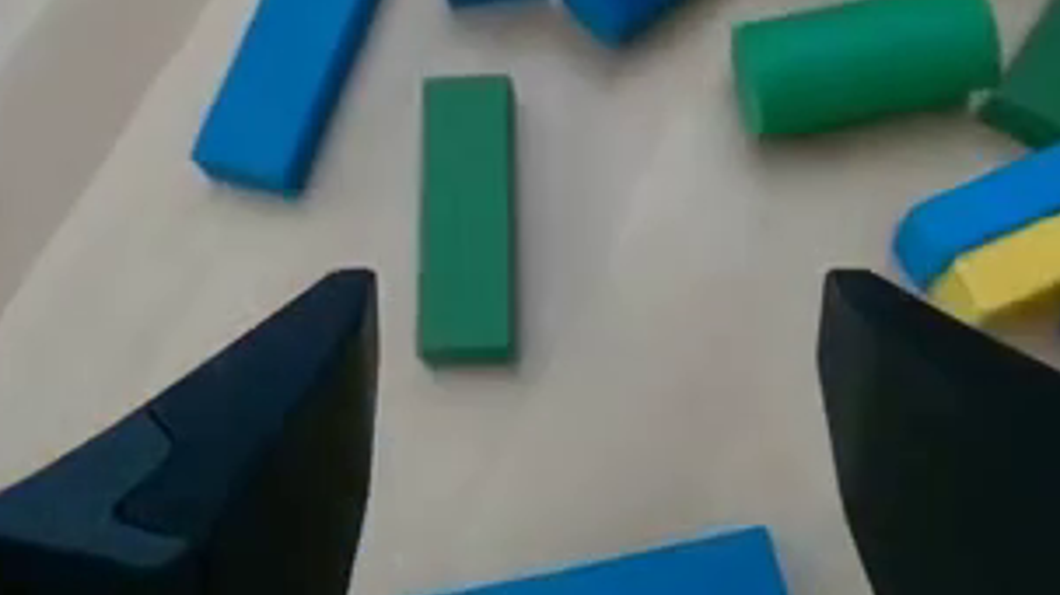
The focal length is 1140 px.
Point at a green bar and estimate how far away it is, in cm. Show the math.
Location: (463, 99)
Opposite edges: (468, 78), (468, 362)
Size in the image = 362 - 78 = 284 px
Actual size ≈ 7.5 cm
Depth = focal length * actual size / size in the image = 1140 * 7.5 / 284 = 30.1 cm
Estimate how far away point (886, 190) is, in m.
0.29
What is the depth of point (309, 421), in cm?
7.6
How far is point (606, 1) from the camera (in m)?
0.30
